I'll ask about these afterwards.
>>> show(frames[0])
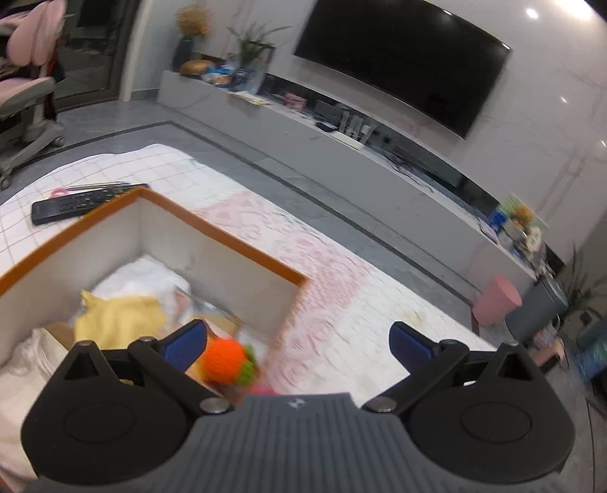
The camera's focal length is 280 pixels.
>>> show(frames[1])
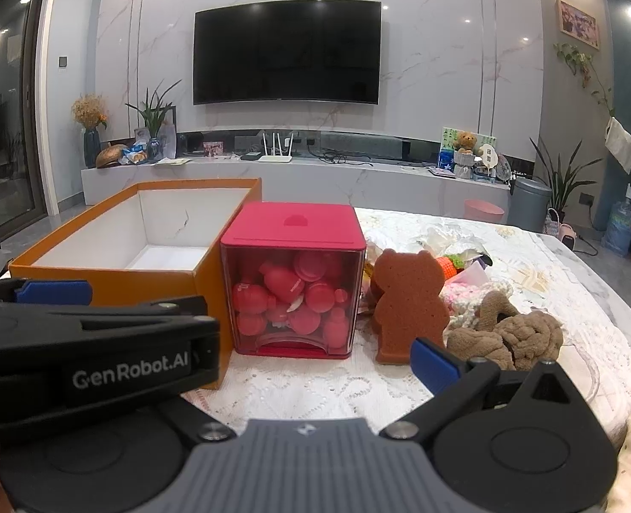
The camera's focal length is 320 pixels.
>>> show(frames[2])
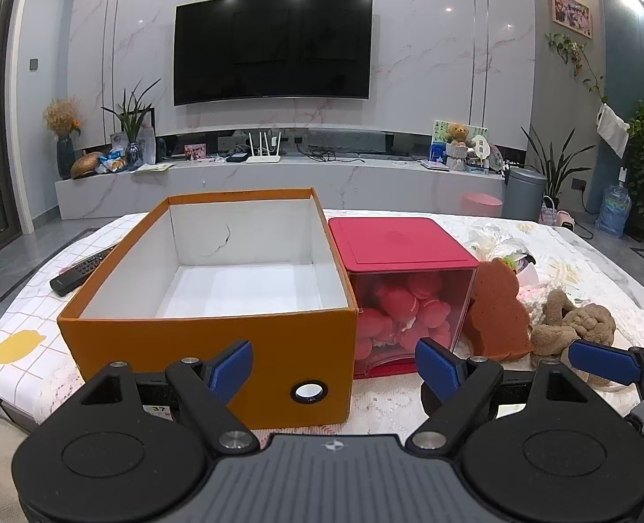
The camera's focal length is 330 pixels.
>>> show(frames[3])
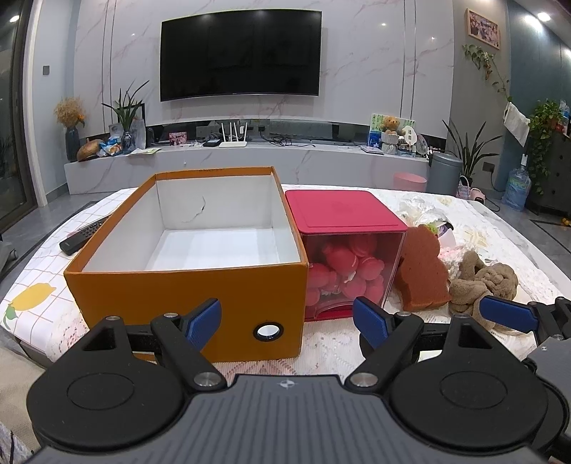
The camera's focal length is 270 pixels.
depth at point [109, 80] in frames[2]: 1.7 meters
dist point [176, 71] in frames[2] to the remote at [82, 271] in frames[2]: 1.8 meters
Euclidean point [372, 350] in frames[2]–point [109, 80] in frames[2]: 2.5 meters
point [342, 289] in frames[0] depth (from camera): 0.4 meters
